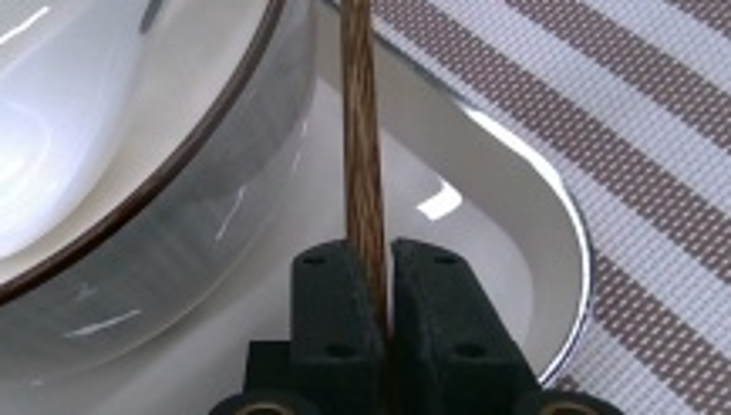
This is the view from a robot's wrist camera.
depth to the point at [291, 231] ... 16 cm
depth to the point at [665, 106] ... 16 cm
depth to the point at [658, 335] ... 14 cm
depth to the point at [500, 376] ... 8 cm
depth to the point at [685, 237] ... 15 cm
